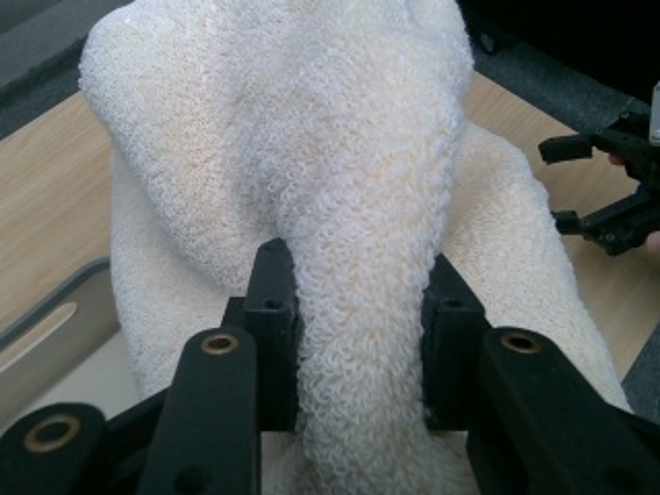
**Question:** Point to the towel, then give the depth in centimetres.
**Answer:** (357, 207), 9 centimetres

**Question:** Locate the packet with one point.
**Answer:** not in view

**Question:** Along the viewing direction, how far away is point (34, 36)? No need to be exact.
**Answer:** 130 centimetres

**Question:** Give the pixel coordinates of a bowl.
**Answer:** not found

